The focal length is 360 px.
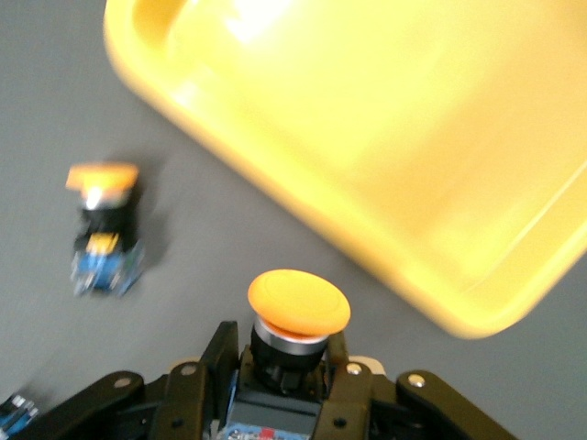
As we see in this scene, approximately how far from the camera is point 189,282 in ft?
0.846

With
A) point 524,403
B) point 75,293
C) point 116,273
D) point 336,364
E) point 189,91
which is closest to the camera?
point 336,364

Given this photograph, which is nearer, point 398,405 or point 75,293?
point 398,405

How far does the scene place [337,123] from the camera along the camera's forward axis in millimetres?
240

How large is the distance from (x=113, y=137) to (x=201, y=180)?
0.205ft

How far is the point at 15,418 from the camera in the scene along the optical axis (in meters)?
0.258

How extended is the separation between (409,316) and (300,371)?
16.9cm

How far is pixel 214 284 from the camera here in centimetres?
26.0

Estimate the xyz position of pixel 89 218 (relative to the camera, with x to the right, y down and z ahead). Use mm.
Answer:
(-126, -2, 215)

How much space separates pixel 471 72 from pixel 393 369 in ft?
0.756

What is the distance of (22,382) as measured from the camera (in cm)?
26.5

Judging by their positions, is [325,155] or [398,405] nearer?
[398,405]

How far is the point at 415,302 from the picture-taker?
0.265 metres

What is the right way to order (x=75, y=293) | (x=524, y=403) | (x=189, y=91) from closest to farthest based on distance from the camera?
1. (x=189, y=91)
2. (x=75, y=293)
3. (x=524, y=403)

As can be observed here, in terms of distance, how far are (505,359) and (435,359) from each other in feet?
0.202

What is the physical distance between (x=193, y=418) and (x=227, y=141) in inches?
6.11

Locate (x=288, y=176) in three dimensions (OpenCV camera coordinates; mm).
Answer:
(-5, -27, 217)

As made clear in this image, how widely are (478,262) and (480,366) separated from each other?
93mm

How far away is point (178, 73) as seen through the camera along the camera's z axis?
0.657 feet

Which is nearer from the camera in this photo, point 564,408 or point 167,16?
point 167,16

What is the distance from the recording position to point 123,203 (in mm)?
222

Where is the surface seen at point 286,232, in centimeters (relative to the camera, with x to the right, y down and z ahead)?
(-0.7, 0.8, 25.5)

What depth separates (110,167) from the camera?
23.6 centimetres
